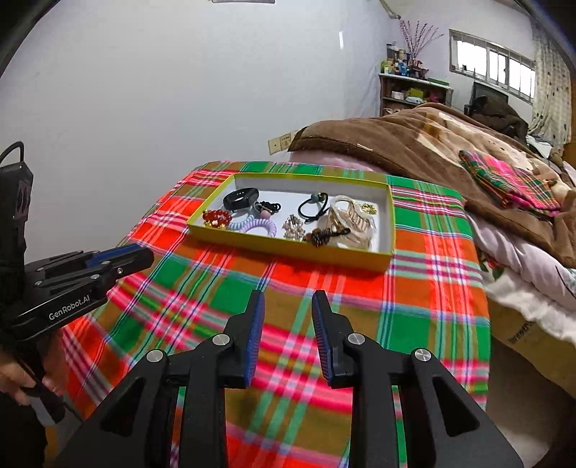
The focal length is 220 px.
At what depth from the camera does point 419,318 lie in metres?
0.189

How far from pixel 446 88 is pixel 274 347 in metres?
2.305

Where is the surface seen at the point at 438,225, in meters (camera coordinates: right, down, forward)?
(0.232, -0.024, 0.281)

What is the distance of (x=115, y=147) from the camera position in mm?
621

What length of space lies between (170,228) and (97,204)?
670 millimetres

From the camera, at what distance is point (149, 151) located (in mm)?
745

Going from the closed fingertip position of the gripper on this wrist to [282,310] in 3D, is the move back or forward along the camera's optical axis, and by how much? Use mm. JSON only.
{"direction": "forward", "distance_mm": 92}

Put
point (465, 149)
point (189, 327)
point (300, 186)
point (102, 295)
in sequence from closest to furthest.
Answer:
point (102, 295) → point (189, 327) → point (300, 186) → point (465, 149)

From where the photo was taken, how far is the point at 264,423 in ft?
0.458

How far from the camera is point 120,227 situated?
78.0 cm

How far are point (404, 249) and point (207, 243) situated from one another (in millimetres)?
272

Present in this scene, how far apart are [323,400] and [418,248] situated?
21.8cm

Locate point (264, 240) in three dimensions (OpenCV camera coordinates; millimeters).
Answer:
(-27, -1, 262)

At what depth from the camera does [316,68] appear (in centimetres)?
112.1

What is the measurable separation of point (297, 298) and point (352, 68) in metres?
1.895

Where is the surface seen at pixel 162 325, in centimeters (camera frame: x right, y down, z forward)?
(-14.5, 9.9, 21.7)

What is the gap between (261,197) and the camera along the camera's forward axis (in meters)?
0.376

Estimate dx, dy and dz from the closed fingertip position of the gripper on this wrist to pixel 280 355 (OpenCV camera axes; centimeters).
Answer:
(-0.7, 7.0, 5.8)

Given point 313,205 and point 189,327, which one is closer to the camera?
point 189,327

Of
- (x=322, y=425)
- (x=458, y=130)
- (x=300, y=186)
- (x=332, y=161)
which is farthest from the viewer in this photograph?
(x=458, y=130)

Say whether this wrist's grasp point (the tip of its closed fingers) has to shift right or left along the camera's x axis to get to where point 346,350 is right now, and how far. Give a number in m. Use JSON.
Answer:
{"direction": "right", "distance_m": 0.022}

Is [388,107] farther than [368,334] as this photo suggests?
Yes

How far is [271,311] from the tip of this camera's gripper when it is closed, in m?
0.101

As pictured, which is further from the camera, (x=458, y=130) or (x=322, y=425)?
(x=458, y=130)

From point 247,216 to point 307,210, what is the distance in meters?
0.092

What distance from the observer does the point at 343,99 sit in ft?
4.717

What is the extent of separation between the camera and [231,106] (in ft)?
3.011
